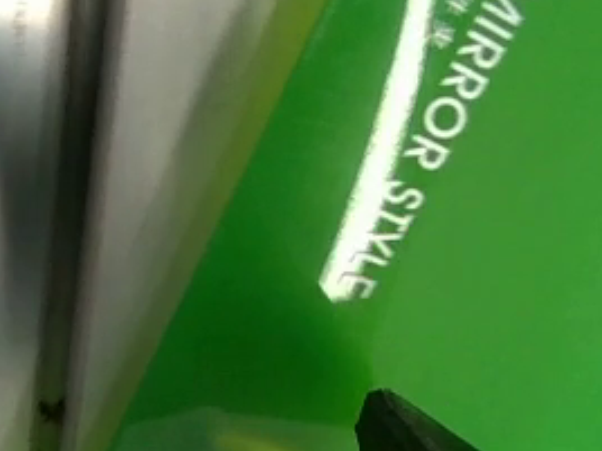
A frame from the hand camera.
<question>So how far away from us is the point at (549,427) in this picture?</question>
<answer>16.9 centimeters</answer>
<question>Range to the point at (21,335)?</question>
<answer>14.6 centimeters</answer>
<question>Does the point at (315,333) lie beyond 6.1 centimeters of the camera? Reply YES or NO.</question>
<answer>YES</answer>
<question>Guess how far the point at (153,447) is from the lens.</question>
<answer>15.2 centimeters</answer>
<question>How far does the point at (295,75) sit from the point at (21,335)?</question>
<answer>6.3 centimeters</answer>
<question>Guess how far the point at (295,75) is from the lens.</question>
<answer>13.8 centimeters</answer>
